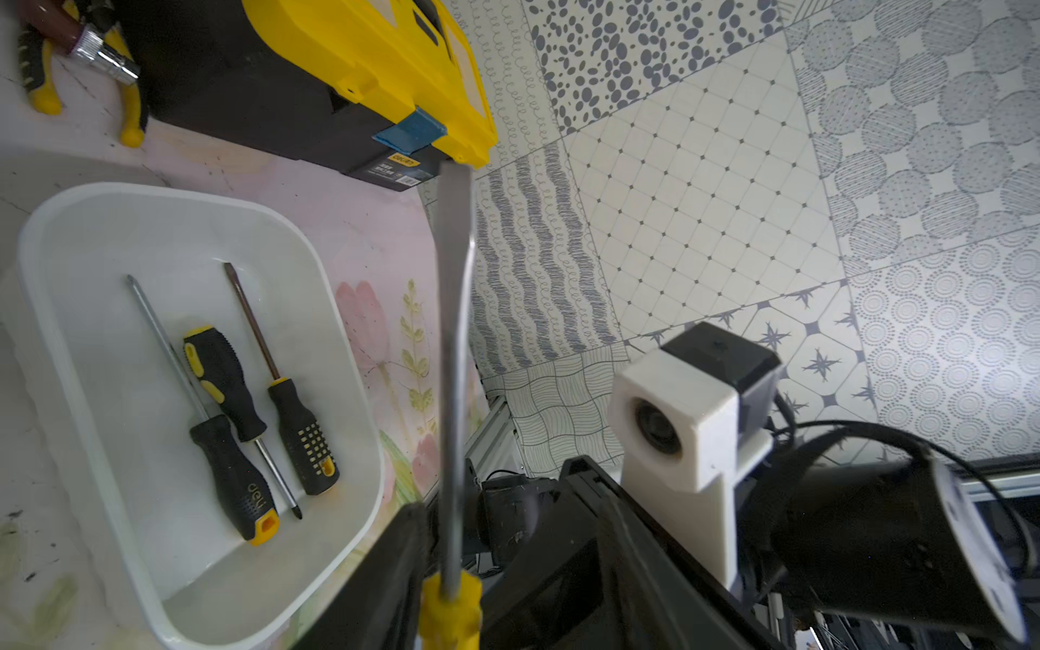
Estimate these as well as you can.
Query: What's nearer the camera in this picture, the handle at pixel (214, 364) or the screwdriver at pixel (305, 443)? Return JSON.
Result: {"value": "handle"}
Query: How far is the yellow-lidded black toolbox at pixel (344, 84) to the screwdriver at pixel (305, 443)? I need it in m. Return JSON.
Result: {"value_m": 0.268}
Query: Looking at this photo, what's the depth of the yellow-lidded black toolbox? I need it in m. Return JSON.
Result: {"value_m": 0.283}
